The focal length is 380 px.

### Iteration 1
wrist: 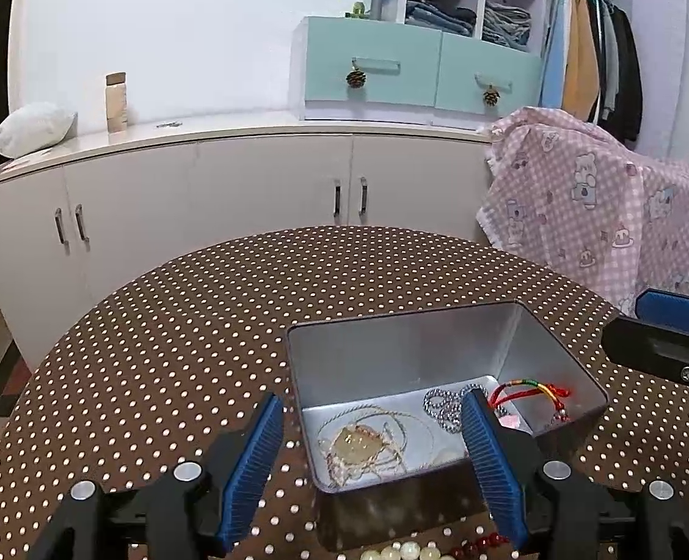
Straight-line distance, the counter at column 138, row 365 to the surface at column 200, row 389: 6cm.

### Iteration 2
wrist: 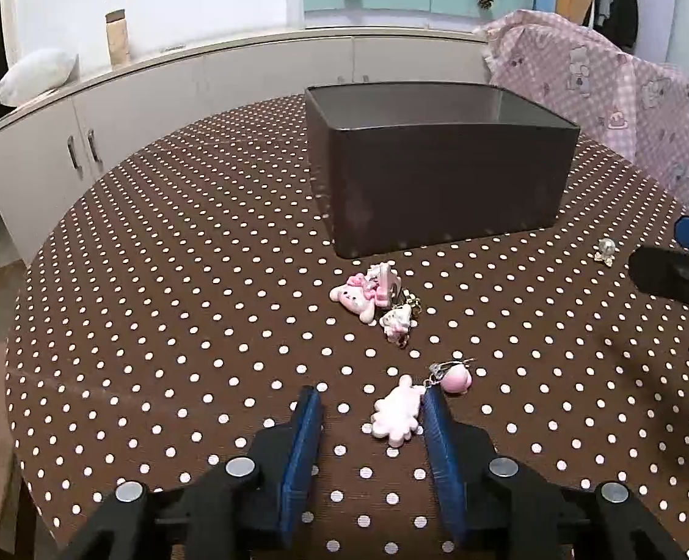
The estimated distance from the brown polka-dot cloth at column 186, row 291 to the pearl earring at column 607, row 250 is 23cm.
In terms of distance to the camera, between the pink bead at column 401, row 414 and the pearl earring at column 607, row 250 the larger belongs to the pearl earring.

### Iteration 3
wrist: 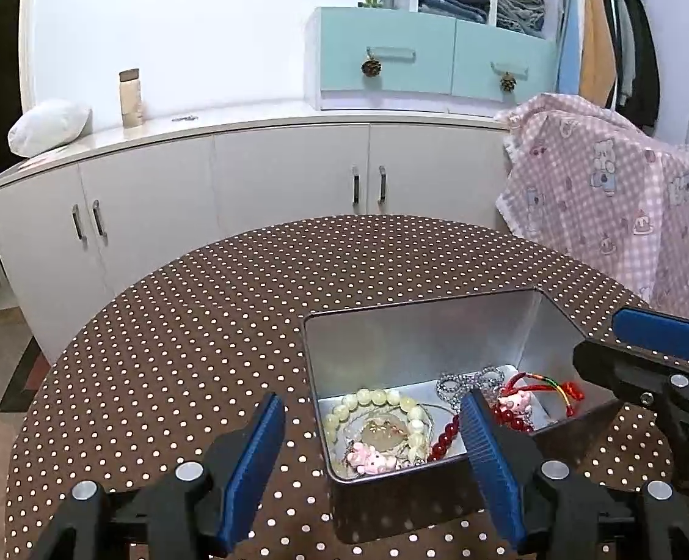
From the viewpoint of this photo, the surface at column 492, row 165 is 97cm away.
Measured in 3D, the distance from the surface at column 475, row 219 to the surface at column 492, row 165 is 17cm.
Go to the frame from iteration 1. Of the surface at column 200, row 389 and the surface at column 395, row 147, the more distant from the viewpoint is the surface at column 395, row 147.
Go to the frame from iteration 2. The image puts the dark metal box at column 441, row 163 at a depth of 16cm.
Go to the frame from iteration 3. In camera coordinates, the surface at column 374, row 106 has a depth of 94cm.
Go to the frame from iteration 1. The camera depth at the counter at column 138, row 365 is 24cm.
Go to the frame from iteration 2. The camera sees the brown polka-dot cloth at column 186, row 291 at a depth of 17cm.
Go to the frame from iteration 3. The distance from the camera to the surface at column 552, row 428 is 12cm.
